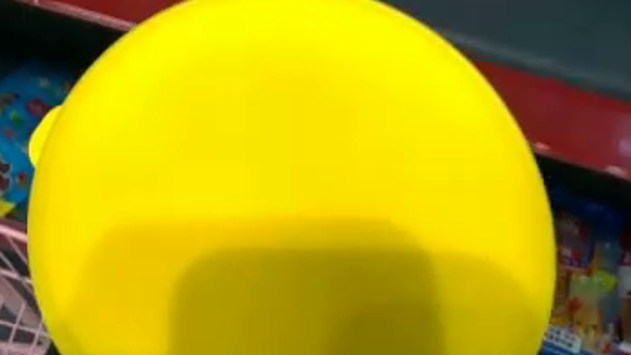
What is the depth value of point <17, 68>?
0.801 meters
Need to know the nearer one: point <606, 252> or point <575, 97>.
Point <575, 97>
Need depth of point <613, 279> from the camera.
0.767 meters
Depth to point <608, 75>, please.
0.367 meters
